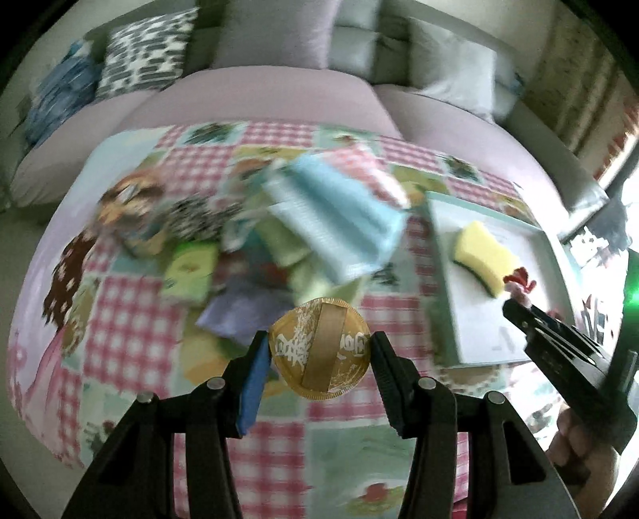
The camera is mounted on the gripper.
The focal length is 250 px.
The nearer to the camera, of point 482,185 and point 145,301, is point 145,301.
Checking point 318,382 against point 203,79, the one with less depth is point 318,382.
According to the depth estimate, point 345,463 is 0.16 m from the camera.
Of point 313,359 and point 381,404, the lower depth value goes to point 313,359.
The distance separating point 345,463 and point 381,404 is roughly 0.06 m.
